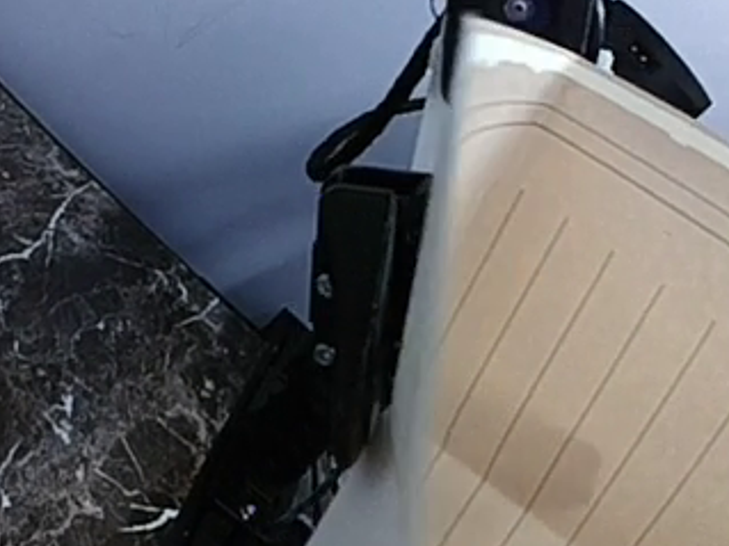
point (x=279, y=503) depth value = 601 millimetres
point (x=3, y=334) camera depth = 518 millimetres
further back: point (x=327, y=113) or point (x=588, y=430) = point (x=327, y=113)
distance between point (x=588, y=430) and point (x=17, y=403) = 448 millimetres
distance from point (x=3, y=334) to point (x=279, y=503) = 249 millimetres
closer one (point (x=17, y=403), point (x=179, y=309)) = point (x=17, y=403)
point (x=231, y=53) camera distance = 743 millimetres
